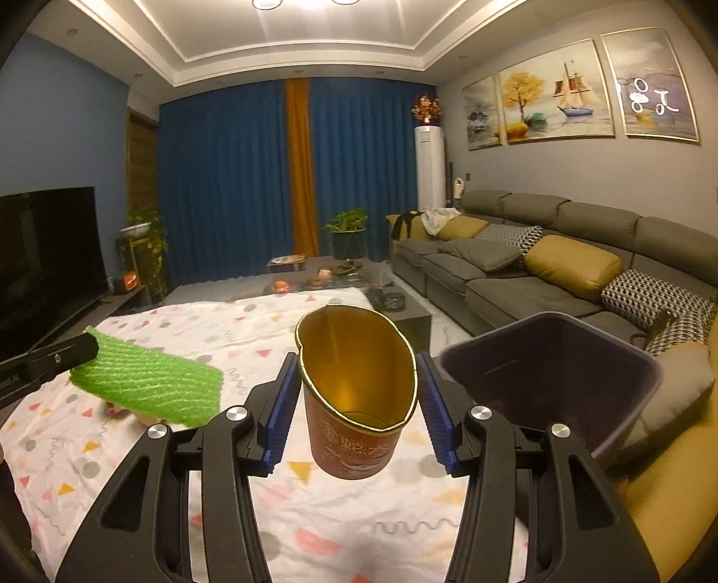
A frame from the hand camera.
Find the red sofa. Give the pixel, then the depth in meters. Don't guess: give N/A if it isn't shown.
N/A
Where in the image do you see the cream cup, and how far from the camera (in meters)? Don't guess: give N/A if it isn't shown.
N/A
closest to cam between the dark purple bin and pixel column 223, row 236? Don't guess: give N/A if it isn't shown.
The dark purple bin.
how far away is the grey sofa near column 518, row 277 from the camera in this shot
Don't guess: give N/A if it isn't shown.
Approximately 1.54 m.
